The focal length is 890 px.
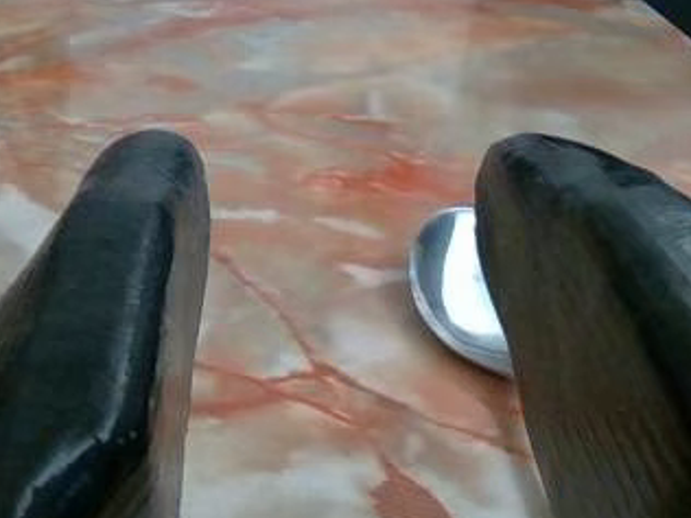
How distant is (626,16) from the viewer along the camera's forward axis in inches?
20.71

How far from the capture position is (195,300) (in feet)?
0.27

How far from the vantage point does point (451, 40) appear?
1.549 feet

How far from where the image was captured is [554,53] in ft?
1.51

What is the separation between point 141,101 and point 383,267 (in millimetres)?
155

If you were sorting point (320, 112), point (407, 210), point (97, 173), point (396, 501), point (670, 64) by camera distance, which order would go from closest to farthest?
1. point (97, 173)
2. point (396, 501)
3. point (407, 210)
4. point (320, 112)
5. point (670, 64)

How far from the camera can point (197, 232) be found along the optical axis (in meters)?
0.09

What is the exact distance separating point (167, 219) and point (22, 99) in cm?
32.7

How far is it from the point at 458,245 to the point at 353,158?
0.325 ft

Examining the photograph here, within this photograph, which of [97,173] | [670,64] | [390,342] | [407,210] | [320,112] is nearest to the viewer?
[97,173]

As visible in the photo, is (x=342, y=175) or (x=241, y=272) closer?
(x=241, y=272)

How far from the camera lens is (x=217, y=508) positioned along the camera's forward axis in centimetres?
19.1

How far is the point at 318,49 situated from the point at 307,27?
0.121ft

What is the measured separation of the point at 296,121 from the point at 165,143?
279 millimetres

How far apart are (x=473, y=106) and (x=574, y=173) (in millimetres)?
318

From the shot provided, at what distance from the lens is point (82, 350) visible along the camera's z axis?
0.195 feet

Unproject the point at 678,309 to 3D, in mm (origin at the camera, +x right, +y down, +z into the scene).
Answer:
(23, 3, 67)

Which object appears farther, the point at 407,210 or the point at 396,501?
the point at 407,210

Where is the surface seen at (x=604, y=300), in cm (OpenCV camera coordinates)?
(2.0, 0.3, 7.3)

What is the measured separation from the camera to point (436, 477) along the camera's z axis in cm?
20.6

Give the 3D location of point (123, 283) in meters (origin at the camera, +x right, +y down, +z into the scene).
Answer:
(-0.016, 0.002, 0.064)

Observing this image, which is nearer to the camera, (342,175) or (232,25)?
(342,175)

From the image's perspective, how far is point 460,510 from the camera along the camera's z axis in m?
0.20
